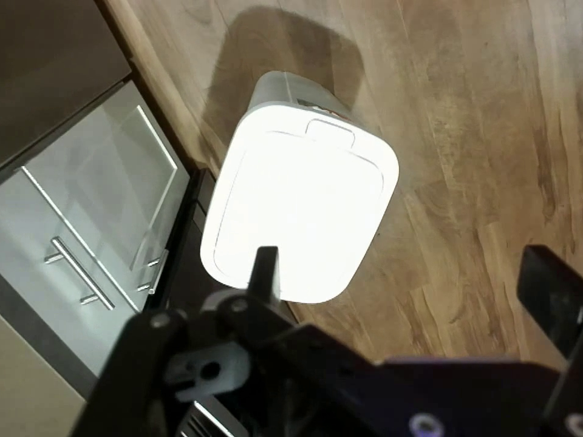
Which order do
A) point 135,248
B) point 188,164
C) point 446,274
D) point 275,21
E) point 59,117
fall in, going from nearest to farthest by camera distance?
point 59,117
point 135,248
point 275,21
point 188,164
point 446,274

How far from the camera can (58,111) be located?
30.02 inches

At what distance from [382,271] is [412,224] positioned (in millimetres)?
215

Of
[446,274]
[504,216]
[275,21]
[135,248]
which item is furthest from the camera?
[446,274]

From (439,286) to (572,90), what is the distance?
0.808m

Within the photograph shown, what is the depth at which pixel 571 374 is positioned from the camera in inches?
3.12

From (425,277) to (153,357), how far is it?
166.3cm

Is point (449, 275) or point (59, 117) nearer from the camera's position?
point (59, 117)

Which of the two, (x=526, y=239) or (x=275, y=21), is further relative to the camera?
(x=526, y=239)

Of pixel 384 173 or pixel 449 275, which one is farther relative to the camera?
pixel 449 275

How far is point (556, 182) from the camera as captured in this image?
150.1 cm

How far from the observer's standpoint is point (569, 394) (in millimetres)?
73

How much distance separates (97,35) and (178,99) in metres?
0.295

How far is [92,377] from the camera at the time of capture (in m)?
0.592

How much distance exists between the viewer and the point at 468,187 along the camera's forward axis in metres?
1.489

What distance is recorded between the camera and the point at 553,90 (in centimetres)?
134.6

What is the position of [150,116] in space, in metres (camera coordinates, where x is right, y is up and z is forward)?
(-0.359, 0.263, 1.170)

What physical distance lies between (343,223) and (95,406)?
771 millimetres

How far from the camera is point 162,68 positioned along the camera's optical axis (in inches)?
49.43

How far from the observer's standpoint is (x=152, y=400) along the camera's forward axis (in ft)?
0.279

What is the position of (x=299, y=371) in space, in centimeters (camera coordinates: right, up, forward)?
(0.2, -2.9, 8.5)

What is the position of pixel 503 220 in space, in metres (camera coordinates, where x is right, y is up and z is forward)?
(0.763, -0.008, 1.558)

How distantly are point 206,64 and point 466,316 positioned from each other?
135.2 centimetres
